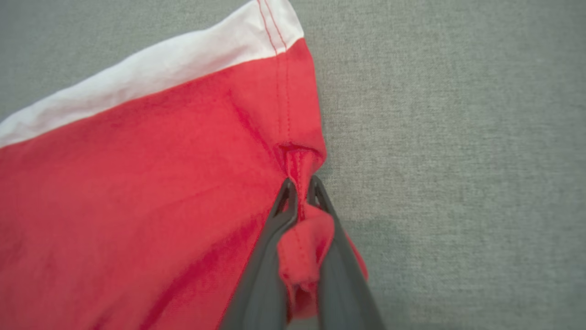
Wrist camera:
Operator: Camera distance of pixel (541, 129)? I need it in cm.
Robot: Estimated at 10.8 cm.
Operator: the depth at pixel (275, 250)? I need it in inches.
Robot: Approximately 2.6 in.
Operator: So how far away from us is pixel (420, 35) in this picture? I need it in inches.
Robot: I'd estimate 5.1 in.
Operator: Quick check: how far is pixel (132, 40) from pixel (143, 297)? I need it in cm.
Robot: Around 16.5 cm, point to point.
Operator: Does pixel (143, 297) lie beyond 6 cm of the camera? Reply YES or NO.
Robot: YES.
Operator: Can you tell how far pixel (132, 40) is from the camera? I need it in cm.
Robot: Close to 15.6 cm.
